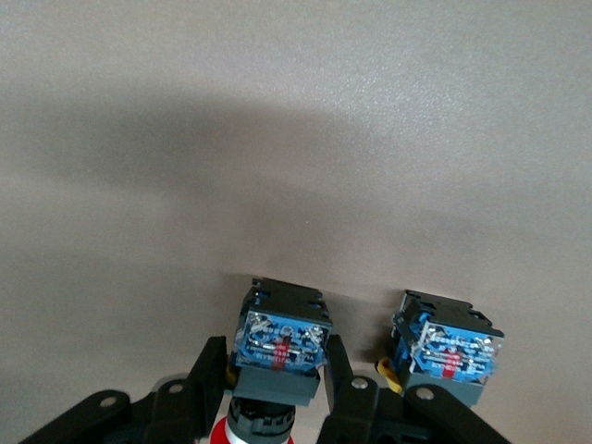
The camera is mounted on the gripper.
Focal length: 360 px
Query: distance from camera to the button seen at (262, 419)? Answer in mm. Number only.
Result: 143
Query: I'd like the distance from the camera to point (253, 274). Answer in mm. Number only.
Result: 155
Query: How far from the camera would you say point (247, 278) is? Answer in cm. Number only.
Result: 15.5
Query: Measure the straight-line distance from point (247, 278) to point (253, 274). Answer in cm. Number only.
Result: 0.4
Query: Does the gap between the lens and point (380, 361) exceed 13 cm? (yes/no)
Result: Yes
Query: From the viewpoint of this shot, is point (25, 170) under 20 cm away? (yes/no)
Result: Yes
